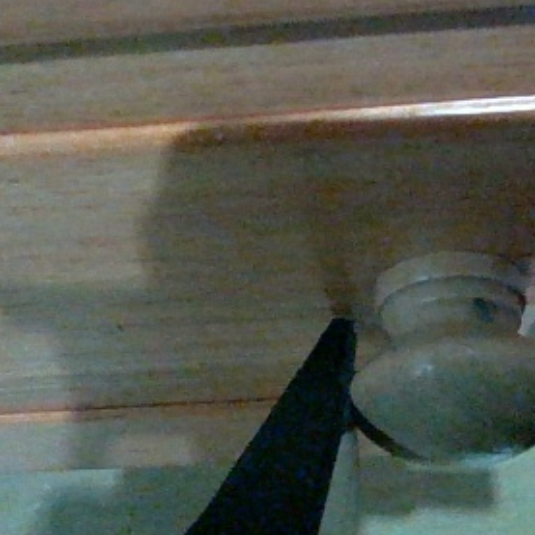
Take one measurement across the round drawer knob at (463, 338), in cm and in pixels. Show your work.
Real size ≈ 2.3 cm
Opposite edges: (458, 466), (468, 253)
Apparent size = √((468 - 458)² + (466 - 253)²) = 213 px
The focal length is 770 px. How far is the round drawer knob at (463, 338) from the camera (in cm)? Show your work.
Depth = focal length × real size / apparent size = 770 × 2.3 / 213 = 8.3 cm
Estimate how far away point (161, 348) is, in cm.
10.3
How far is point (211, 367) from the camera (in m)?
0.11
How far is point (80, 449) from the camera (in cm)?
14.0
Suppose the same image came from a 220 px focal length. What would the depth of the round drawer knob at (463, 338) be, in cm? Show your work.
Depth = focal length × real size / apparent size = 220 × 2.3 / 213 = 2.4 cm
